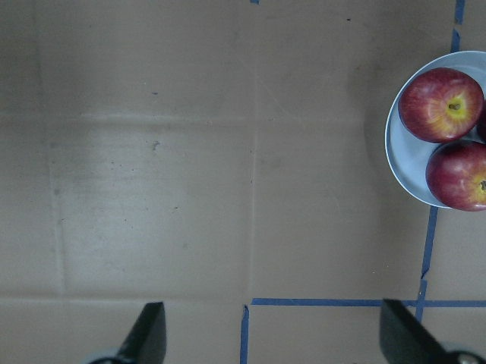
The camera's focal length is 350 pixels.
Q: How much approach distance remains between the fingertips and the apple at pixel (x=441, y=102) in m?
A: 0.207m.
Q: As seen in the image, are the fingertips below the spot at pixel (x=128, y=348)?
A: No.
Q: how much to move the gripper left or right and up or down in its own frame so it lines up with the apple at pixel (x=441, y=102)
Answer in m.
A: 0.184m right, then 0.118m up.
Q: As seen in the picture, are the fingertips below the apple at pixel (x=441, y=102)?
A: Yes.
